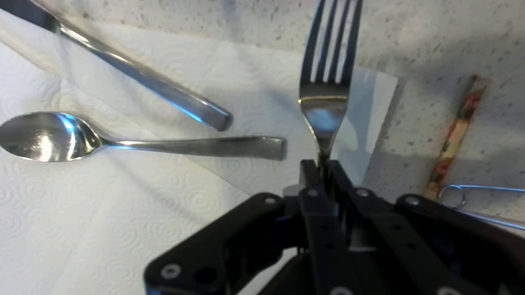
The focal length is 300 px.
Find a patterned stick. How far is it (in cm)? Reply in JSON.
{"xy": [480, 83], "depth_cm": 17.0}
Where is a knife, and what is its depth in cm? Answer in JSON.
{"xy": [197, 109], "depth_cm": 20.1}
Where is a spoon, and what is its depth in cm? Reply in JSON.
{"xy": [46, 136], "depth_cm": 21.1}
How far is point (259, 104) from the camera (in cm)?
19.7
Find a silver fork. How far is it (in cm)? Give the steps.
Position in the image: (323, 93)
Opposite edges: (300, 82), (349, 90)
Apparent size = sqrt((349 - 300)**2 + (90 - 82)**2) = 50 px
Real size ~ 2.5 cm
Distance = focal length * real size / apparent size = 300 * 2.5 / 50 = 15.0 cm
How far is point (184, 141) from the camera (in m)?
0.214
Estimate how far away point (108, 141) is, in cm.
22.0
